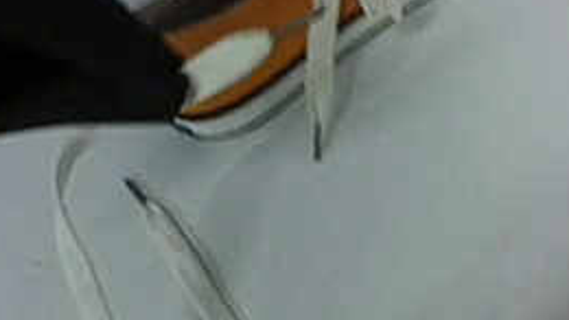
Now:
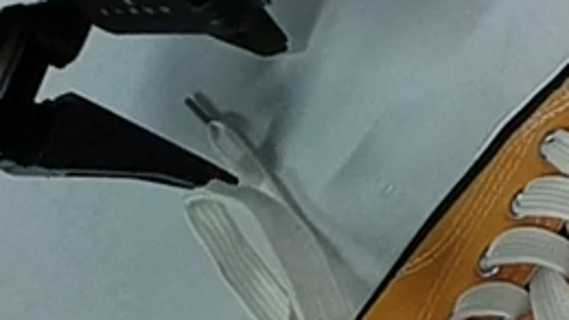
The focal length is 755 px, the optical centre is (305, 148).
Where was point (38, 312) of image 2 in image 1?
out of view
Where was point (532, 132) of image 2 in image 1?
out of view
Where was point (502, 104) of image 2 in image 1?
out of view
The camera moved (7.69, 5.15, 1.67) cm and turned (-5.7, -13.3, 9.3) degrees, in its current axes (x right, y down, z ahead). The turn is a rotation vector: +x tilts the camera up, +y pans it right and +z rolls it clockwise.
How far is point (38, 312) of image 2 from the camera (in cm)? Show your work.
Same point in image 1: out of view, so can't triangulate
Depth by eye ≈ 32.2 cm
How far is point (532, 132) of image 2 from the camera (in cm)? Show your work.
Same point in image 1: out of view, so can't triangulate
Depth by eye ≈ 19.9 cm
